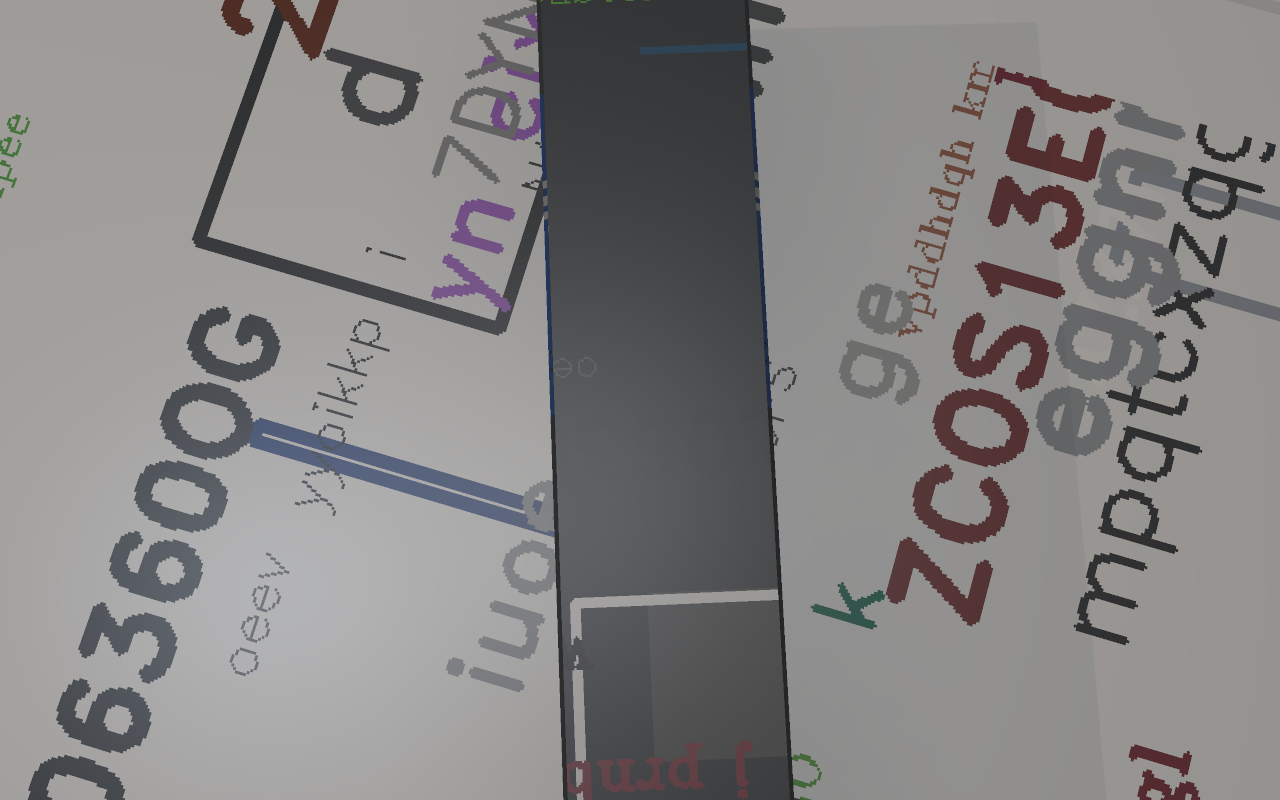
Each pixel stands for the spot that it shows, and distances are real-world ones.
Distance, the point at x=482, y=553 to the point at x=816, y=103? Reply in plain English. Approximately 11.6cm.
Between the point at x=775, y=692 and the point at x=488, y=353, what's the distance? Reply in plain English. They're about 9.8cm apart.
Tell me how far into the scene the point at x=538, y=267 sits, measured from the camera. Reply in plain English. It's 35.7cm away.
Which one is closer up, the point at x=775, y=692 or the point at x=488, y=353? Reply in plain English. Pretty sure it's the point at x=775, y=692.
